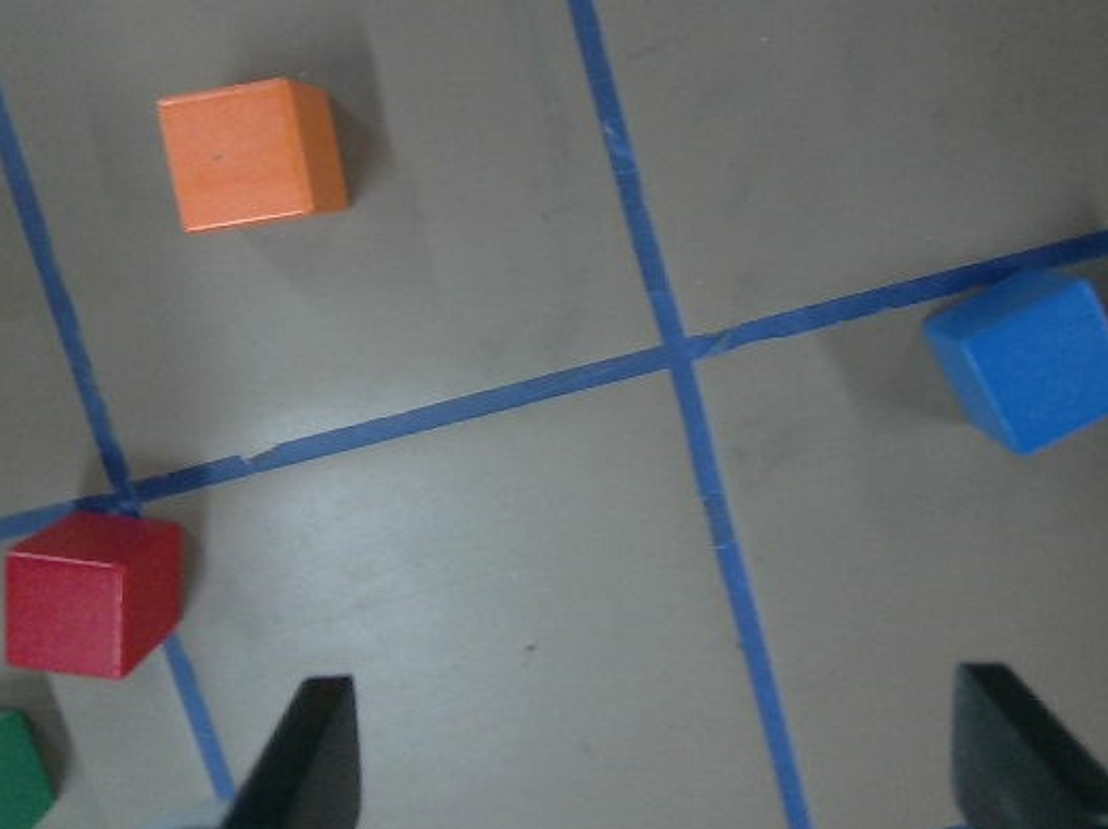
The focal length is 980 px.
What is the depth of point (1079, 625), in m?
0.415
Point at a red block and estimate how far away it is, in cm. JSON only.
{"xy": [96, 581], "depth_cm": 37.8}
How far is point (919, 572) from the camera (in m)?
0.415
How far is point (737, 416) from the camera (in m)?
0.408
